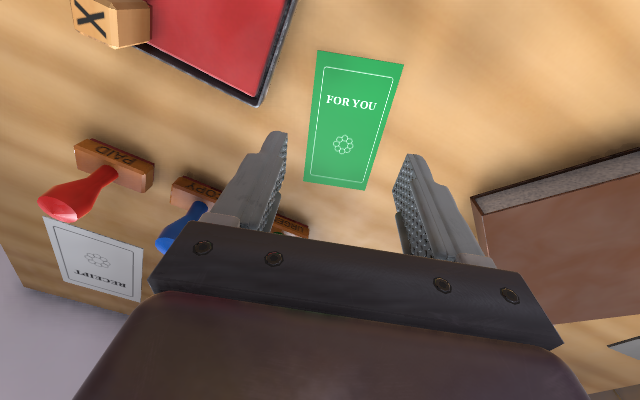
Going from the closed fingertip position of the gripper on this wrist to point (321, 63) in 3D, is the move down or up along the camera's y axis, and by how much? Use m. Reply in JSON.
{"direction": "up", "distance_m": 0.065}

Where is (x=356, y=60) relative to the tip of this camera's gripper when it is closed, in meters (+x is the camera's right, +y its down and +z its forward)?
(0.009, -0.065, 0.005)

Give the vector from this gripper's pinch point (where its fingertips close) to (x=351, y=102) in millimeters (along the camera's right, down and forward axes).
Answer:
(8, -45, 21)

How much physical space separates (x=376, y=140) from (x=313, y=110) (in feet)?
0.171

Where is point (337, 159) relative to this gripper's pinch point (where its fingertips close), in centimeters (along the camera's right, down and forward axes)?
(0.0, -1.0, 5.0)

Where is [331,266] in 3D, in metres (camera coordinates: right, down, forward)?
(0.003, 0.017, 0.063)

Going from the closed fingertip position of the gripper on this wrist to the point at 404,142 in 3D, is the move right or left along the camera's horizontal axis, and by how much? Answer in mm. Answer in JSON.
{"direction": "right", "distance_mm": 50}

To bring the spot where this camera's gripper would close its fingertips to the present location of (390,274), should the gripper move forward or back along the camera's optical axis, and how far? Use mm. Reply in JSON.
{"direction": "back", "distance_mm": 88}

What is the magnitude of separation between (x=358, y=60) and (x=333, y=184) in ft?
0.317

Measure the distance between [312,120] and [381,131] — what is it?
0.052m

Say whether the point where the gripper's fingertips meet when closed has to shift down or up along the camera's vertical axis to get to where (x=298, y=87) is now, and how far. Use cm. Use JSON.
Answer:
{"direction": "up", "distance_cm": 5.5}

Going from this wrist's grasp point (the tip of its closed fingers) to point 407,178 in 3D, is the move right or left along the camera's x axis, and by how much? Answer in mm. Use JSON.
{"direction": "right", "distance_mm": 33}

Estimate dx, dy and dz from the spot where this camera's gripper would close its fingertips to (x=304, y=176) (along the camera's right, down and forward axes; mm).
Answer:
(-27, 2, 62)

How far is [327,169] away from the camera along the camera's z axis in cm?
20.7

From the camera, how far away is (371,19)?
143 mm

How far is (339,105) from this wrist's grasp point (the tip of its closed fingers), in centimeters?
4.9

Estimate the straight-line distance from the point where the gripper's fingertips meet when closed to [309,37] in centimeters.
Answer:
7.9

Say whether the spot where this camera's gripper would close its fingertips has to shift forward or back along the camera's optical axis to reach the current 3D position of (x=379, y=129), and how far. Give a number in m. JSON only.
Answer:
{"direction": "forward", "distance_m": 0.031}

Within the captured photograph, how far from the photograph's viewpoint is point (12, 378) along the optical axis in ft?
1.075

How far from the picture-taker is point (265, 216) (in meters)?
0.112
